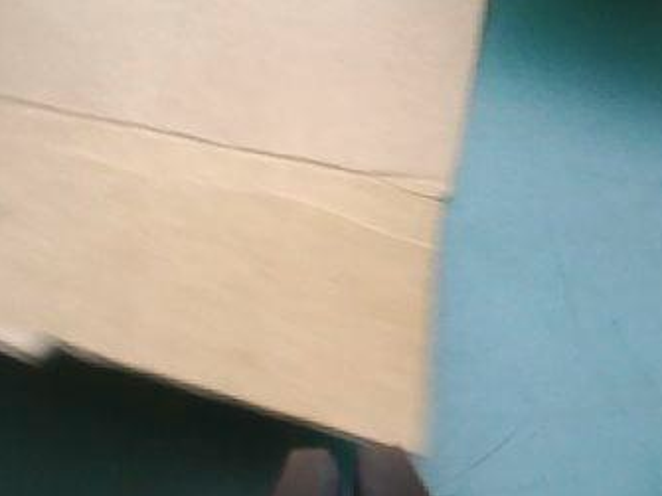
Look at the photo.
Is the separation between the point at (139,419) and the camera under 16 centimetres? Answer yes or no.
no
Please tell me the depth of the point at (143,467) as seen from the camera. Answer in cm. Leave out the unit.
21.7
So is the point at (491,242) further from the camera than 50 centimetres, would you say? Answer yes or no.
no
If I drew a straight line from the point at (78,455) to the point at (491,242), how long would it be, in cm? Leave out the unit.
10.7
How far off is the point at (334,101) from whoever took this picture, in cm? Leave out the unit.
24.5
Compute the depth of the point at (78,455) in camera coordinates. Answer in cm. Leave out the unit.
21.8
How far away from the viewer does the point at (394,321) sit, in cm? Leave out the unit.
22.3
